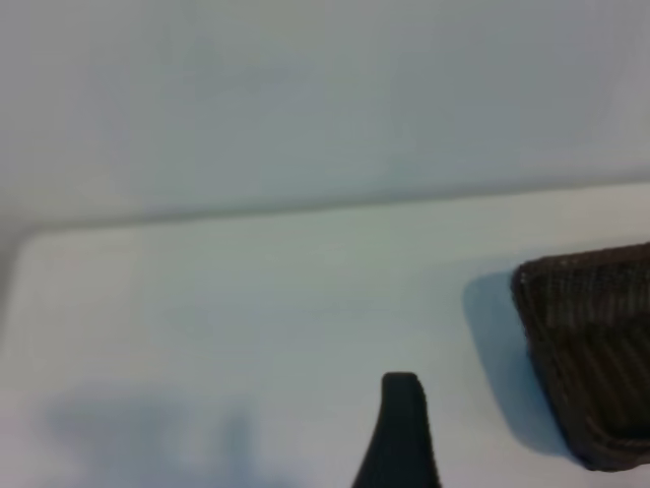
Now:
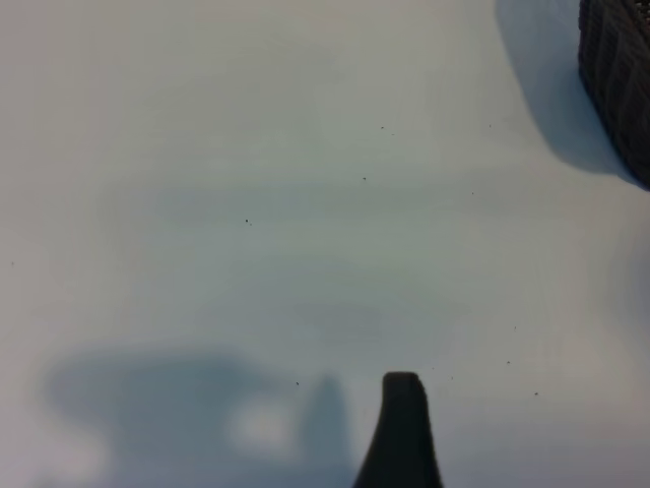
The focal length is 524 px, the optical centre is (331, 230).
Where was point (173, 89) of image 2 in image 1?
[215, 376]
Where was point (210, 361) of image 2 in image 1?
out of view
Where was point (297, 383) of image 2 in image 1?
out of view
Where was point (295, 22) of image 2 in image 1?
[300, 307]
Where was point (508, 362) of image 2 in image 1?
out of view
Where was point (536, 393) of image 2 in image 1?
out of view
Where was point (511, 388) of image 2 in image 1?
out of view
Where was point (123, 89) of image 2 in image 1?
[180, 378]
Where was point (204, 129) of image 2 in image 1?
[238, 411]
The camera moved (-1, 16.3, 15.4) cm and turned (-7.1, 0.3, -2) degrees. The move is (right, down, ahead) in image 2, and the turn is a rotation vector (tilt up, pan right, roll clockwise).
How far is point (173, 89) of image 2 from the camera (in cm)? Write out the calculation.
In image 1: (215, 376)
Lens distortion: small
With the camera's turn undone = (215, 376) rotated by (7.1, -0.3, 2) degrees = (211, 304)
Disparity in y = 304 - 89 = 215 px
Pixels from centre = 304 - 230 = 74 px
Depth = (focal length * move down - pixels from centre * move ahead) / disparity = (524 * 16.3 - 74 * 15.4) / 215 = (8541.2 - 1139.6) / 215 = 7401.6 / 215 = 34.4 cm
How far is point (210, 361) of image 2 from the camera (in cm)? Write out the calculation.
In image 1: out of view, so can't triangulate
Depth ~ 26.2 cm
